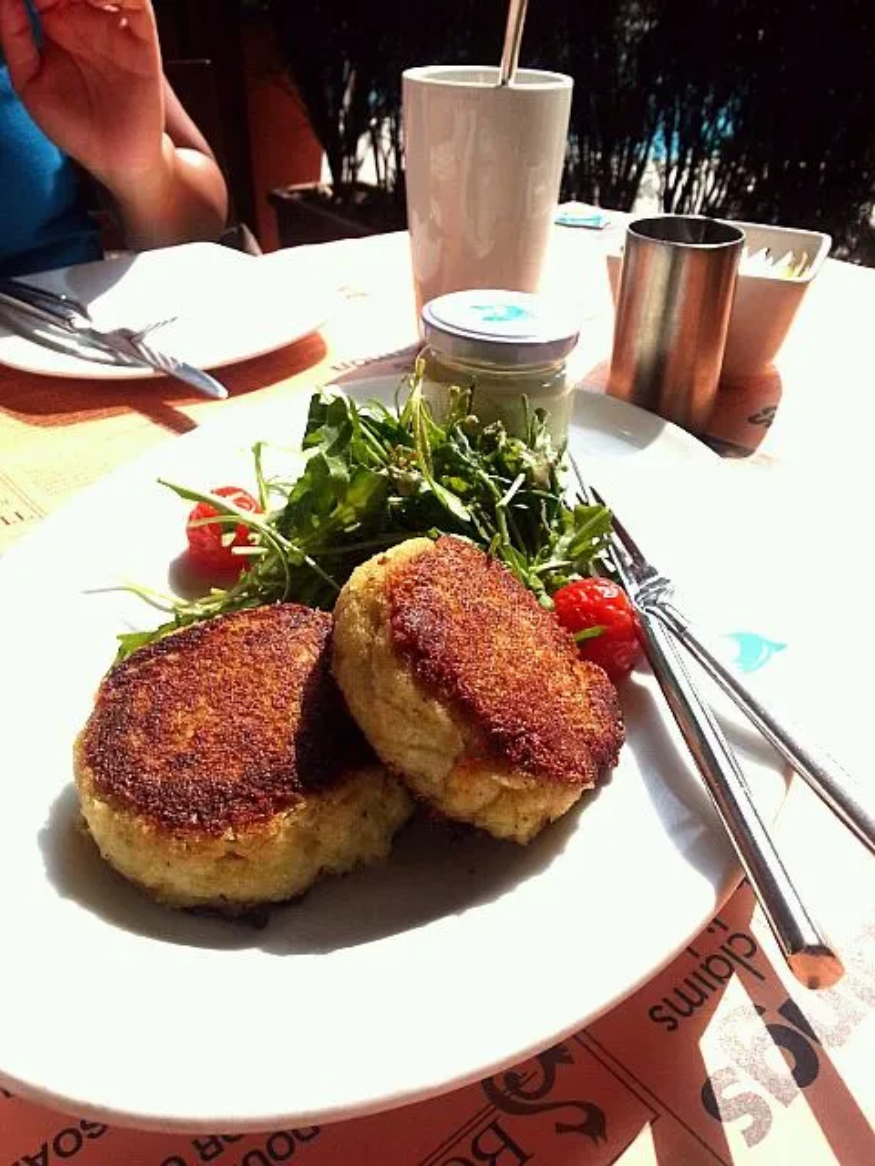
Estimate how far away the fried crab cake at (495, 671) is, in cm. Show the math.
Endpoints: (352, 573), (580, 801)
Real size ≈ 7.5 cm
Apparent size = √((580 − 352)² + (801 − 573)²) = 322 px
Focal length ≈ 890 px
Distance from the camera = focal length × real size / apparent size = 890 × 7.5 / 322 = 20.7 cm
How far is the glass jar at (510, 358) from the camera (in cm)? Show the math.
Endpoints: (422, 334), (580, 334)
Real size ≈ 5.7 cm
Apparent size = 580 − 422 = 158 px
Distance from the camera = focal length × real size / apparent size = 890 × 5.7 / 158 = 32.1 cm
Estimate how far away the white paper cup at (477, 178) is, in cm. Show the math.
Endpoints: (418, 68), (418, 318)
Real size ≈ 11.5 cm
Apparent size = 318 − 68 = 250 px
Distance from the camera = focal length × real size / apparent size = 890 × 11.5 / 250 = 40.9 cm
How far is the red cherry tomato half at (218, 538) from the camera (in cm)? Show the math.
Endpoints: (223, 486), (223, 579)
Real size ≈ 3.1 cm
Apparent size = 579 − 486 = 93 px
Distance from the camera = focal length × real size / apparent size = 890 × 3.1 / 93 = 29.7 cm
